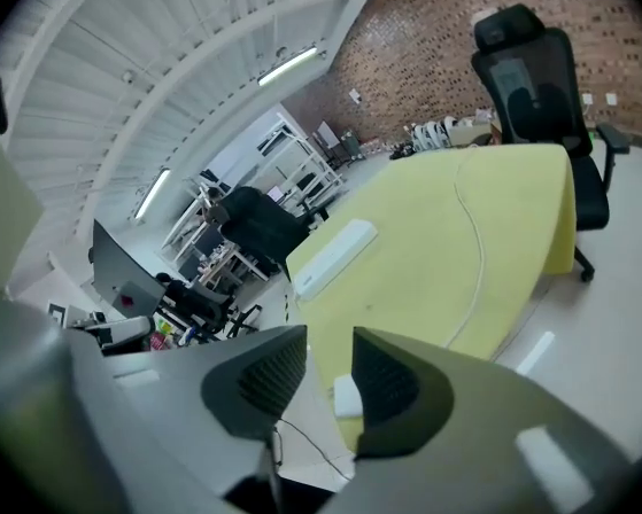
Tell me the distance between the camera and the small white charger at (x=346, y=397). Give it in inches. Digits only.
6.6

Tell me the distance between the camera and the white power strip at (x=337, y=257). Give it in inches. Digits only.
14.1

Tell me the distance between the camera and the spot at pixel (x=240, y=320). Give it in inches. Digits only.
79.7

